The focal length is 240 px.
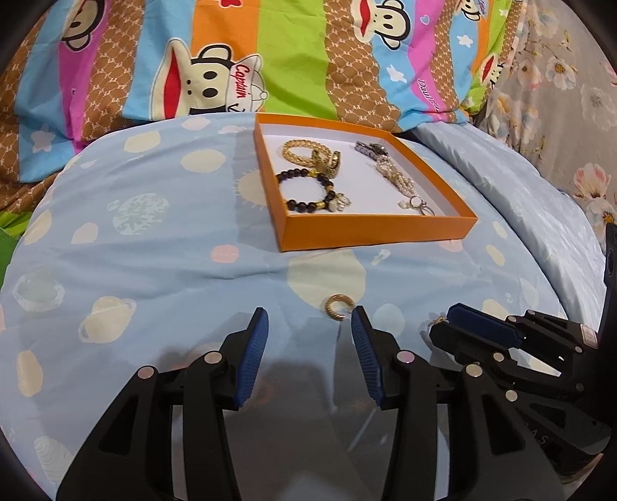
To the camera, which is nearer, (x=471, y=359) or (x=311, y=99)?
(x=471, y=359)

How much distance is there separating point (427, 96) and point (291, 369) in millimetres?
720

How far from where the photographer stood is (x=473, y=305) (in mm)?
163

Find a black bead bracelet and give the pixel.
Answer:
(309, 191)

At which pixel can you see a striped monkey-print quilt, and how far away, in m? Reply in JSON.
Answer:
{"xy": [270, 58], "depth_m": 0.333}

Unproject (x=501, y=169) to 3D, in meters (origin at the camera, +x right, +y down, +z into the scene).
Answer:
(0.484, -0.203, 0.424)

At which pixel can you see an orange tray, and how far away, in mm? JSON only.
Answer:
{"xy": [370, 233], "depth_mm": 169}

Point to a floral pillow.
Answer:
[559,96]

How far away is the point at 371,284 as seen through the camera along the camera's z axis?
6.19 inches

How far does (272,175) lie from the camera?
6.82 inches

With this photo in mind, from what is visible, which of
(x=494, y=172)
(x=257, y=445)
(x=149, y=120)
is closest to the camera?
(x=257, y=445)

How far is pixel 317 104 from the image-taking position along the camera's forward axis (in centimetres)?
39.3

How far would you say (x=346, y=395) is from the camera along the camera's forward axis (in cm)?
10.7

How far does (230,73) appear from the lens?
325 millimetres

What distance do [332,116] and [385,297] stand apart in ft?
1.255

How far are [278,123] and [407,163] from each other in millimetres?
184

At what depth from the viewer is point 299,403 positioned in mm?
100

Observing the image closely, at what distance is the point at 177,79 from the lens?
0.282 metres

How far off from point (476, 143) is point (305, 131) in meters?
0.503

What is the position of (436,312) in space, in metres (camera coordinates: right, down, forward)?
(0.094, 0.046, 0.152)

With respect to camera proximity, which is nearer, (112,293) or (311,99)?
(112,293)

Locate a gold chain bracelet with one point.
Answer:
(305,153)
